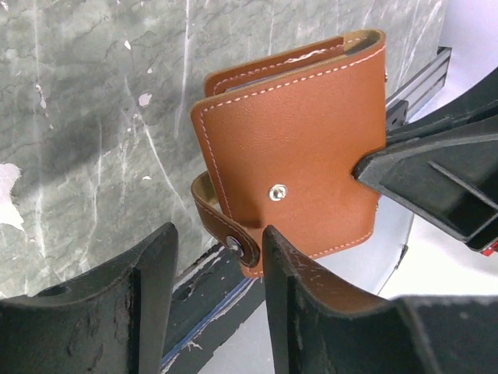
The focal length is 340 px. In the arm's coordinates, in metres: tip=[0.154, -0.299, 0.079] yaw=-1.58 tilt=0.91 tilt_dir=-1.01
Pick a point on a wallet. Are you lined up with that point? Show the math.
Wallet: pixel (287, 117)
Where the gripper would land if lowered straight down: (218, 228)
Gap right in the picture: about 0.015 m
Gap up in the picture: about 0.051 m
Picture right, in the arm's axes = (cos(yaw), sin(yaw)) = (cos(-1.58), sin(-1.58)) = (-0.009, -1.000)
Picture up, in the arm's axes = (-sin(yaw), cos(yaw)) = (1.000, -0.009)
Move = gap right * picture right + gap up * picture up = 0.015 * (-0.009, -1.000) + 0.051 * (1.000, -0.009) = (0.051, -0.015) m
New position = tip + move = (0.154, -0.299) + (0.051, -0.015) = (0.205, -0.314) m
Distance to move = sqrt(0.051^2 + (-0.015)^2) = 0.053 m
Lined up (within 0.02 m)? 0.053 >= 0.02, so no
